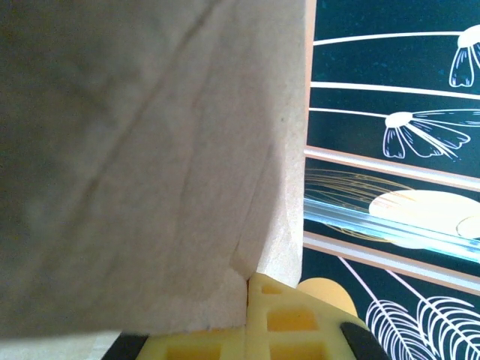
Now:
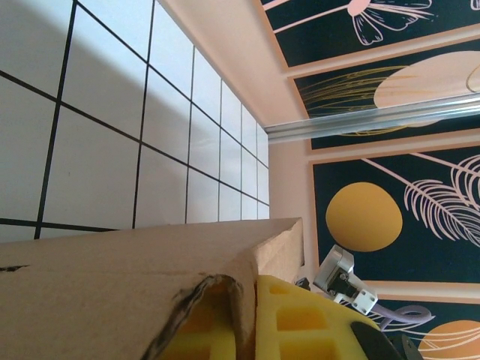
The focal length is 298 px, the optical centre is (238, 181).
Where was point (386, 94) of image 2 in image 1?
[383, 205]
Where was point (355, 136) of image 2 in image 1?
[339, 232]
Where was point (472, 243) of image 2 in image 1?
out of view
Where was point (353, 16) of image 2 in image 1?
[388, 127]
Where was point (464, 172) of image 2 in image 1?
[430, 309]
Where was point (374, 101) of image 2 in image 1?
[369, 207]
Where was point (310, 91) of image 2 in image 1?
[315, 173]
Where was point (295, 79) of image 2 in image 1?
[307, 158]
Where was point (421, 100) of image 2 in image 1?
[412, 223]
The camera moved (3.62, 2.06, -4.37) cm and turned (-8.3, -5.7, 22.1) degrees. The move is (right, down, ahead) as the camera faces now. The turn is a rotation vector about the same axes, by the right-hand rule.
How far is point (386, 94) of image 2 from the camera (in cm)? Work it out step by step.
Match in image 1: (383, 205)
Lens distortion: small
Corrected for the turn = (383, 205) rotated by (8.3, 5.7, -22.1) degrees = (413, 97)
Disparity in x = 413 - 386 = 27 px
Pixels from centre = 413 - 238 = 175 px
Depth = (focal length × move right - pixels from centre × move ahead) / disparity = (298 × 3.62 - 175 × (-4.37)) / 27 = (1078.76 - (-764.75)) / 27 = 1843.51 / 27 = 68.3 cm
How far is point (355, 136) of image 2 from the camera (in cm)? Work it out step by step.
Match in image 1: (339, 232)
Lens distortion: small
Corrected for the turn = (339, 232) rotated by (8.3, 5.7, -22.1) degrees = (376, 142)
Disparity in x = 376 - 355 = 21 px
Pixels from centre = 376 - 238 = 138 px
Depth = (focal length × move right - pixels from centre × move ahead) / disparity = (298 × 3.62 - 138 × (-4.37)) / 21 = (1078.76 - (-603.06)) / 21 = 1681.82 / 21 = 80.1 cm
